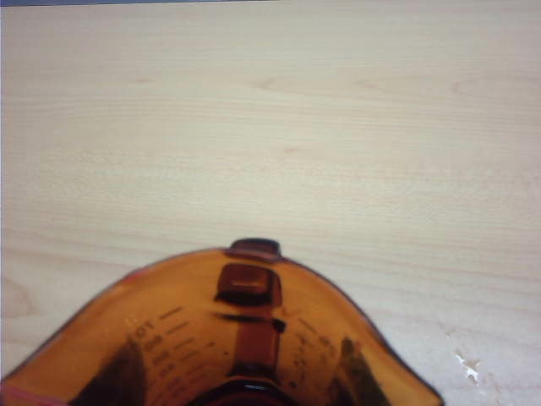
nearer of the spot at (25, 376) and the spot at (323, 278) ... The spot at (25, 376).
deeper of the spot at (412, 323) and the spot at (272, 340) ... The spot at (412, 323).
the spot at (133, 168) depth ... 21 centimeters.
